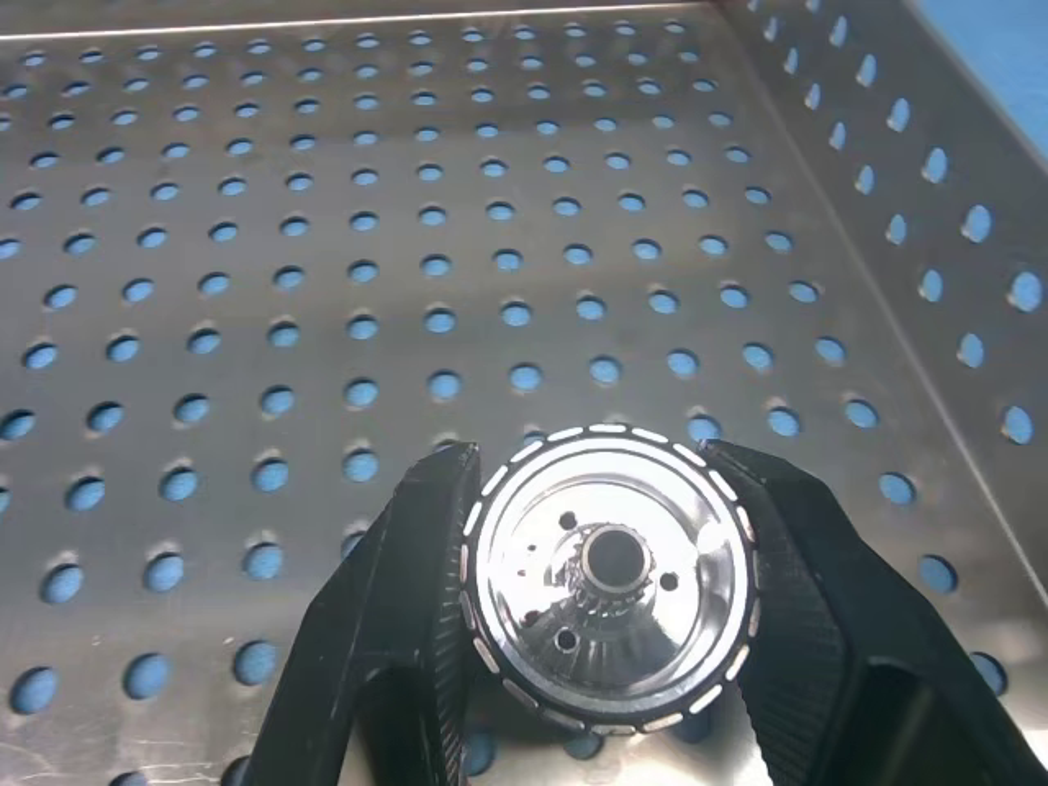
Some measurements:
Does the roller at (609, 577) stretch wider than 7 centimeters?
No.
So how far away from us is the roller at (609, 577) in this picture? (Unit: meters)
0.084 meters.
